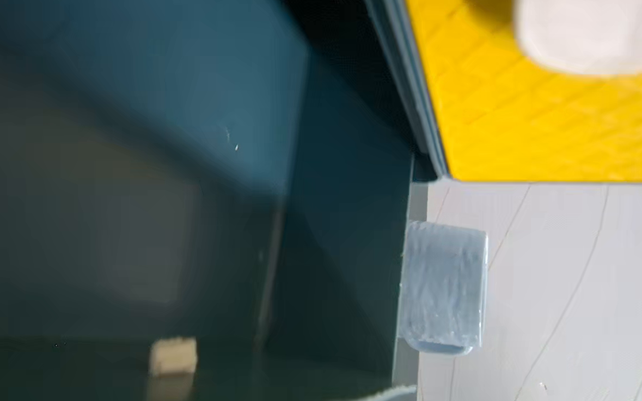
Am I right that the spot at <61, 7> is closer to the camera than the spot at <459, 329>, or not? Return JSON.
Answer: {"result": true}
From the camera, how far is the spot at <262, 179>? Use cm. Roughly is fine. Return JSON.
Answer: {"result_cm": 16}
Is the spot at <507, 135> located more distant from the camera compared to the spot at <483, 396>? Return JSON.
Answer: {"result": false}
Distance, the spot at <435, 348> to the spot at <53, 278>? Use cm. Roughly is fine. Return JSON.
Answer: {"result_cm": 36}
